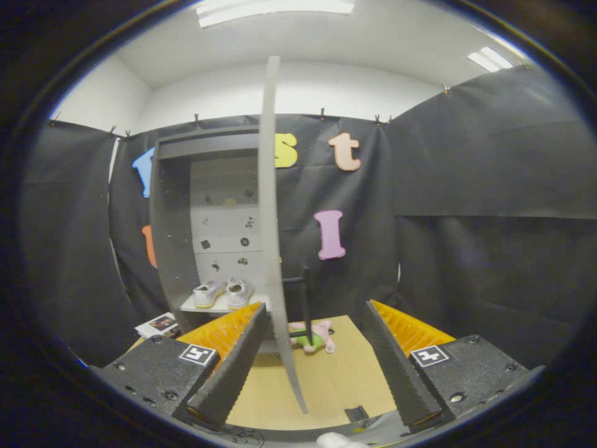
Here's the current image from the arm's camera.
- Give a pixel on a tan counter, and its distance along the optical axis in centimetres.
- (332, 379), 51.8 centimetres
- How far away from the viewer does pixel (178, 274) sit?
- Measured from the camera, pixel (178, 274) is 61.2 centimetres away.
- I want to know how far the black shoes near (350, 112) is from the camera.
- I don't see the black shoes anywhere in the frame.
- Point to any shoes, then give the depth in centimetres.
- (239, 295), 61.5 centimetres
